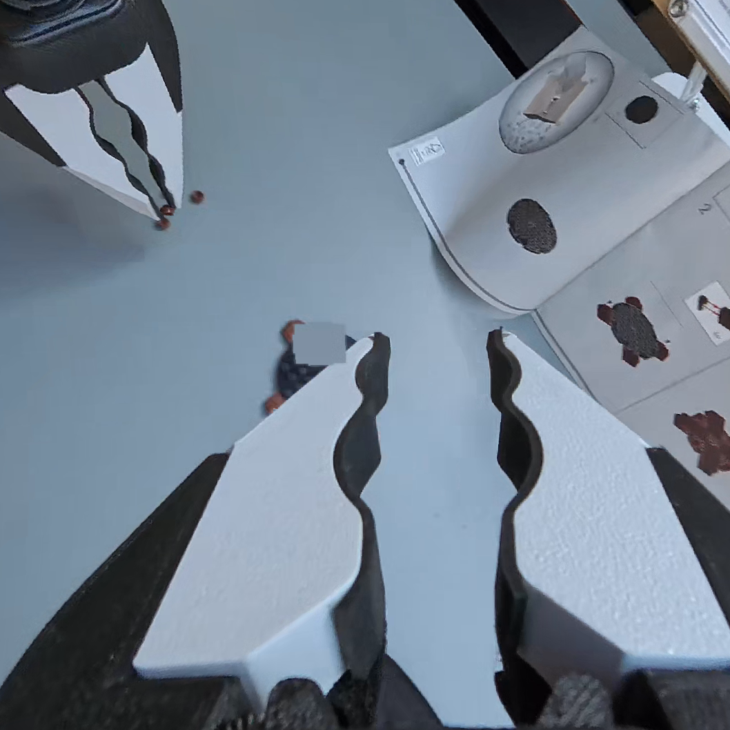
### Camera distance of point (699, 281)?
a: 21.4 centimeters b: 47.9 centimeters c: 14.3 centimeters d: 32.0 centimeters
d: 32.0 centimeters

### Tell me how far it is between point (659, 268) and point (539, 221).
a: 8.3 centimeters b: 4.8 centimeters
a: 8.3 centimeters

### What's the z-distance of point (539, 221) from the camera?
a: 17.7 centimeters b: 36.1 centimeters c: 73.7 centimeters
b: 36.1 centimeters

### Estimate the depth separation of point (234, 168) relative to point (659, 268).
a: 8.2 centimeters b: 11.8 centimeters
a: 8.2 centimeters

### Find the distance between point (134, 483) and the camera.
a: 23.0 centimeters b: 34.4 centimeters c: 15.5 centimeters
b: 34.4 centimeters

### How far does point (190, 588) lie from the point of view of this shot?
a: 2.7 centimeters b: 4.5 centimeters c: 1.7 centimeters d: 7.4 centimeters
d: 7.4 centimeters

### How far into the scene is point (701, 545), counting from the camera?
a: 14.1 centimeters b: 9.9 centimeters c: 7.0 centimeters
c: 7.0 centimeters

